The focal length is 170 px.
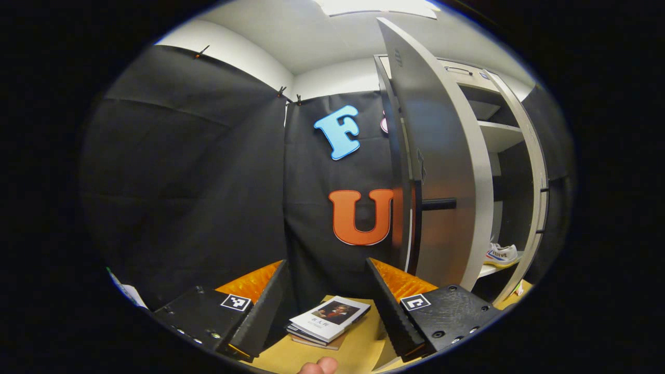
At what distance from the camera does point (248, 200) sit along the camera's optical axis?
649 mm

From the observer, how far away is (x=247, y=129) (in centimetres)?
64.5

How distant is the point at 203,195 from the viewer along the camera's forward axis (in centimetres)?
46.3

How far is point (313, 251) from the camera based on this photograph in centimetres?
79.9

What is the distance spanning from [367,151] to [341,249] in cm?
55.9

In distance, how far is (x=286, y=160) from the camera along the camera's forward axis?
2.906 ft

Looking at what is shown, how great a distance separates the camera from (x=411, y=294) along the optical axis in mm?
73

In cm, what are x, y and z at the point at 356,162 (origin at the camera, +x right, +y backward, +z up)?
(12.2, -79.9, 15.0)

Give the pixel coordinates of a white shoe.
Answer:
[501,254]

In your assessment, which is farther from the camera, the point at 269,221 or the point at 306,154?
the point at 306,154

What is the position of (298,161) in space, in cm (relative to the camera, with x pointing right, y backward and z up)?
(-17.8, -87.6, 17.2)

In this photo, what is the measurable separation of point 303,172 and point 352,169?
256 mm

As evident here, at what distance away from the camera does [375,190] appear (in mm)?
727

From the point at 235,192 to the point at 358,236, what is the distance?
1.907 feet

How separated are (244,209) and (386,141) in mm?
748

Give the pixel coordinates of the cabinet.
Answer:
(457, 171)

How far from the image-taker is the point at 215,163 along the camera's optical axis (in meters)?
0.511

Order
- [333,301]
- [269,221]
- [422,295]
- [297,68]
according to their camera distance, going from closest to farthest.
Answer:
[422,295], [333,301], [269,221], [297,68]

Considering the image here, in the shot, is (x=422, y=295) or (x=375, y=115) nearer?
(x=422, y=295)

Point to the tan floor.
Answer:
(358, 353)
